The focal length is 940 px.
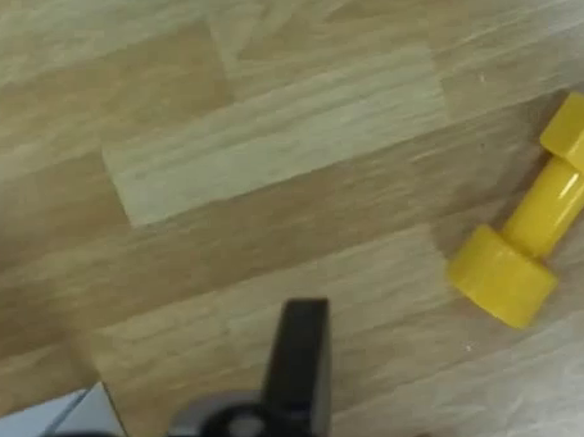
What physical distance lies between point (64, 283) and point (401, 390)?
4.51 inches

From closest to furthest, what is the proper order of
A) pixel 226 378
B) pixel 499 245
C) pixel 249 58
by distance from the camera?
pixel 499 245
pixel 249 58
pixel 226 378

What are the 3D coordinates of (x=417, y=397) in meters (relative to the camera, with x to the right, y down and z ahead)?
(0.042, 0.060, 0.310)

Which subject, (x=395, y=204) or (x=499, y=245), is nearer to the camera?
(x=499, y=245)

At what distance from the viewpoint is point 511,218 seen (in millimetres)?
277

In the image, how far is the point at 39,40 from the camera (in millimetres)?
301

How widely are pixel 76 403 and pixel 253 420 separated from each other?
200mm

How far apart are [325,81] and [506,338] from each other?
0.102m

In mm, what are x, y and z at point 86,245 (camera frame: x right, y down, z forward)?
(-65, 9, 313)

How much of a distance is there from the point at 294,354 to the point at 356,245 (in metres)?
0.167

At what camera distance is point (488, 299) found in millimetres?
269

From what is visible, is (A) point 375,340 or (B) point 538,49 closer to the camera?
(B) point 538,49

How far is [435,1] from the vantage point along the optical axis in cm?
28.4

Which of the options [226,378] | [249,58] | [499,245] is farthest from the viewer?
[226,378]

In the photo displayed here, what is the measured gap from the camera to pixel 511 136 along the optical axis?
0.289 meters

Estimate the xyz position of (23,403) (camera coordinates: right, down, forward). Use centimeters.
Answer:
(-8.8, 6.1, 32.6)

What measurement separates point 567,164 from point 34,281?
17.4 centimetres

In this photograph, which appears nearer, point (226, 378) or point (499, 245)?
point (499, 245)

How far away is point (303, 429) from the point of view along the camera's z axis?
0.117 meters

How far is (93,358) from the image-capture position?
12.61 inches

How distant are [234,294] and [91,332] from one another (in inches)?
1.92

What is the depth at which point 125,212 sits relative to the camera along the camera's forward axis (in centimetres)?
30.9

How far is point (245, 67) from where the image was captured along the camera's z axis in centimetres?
29.5
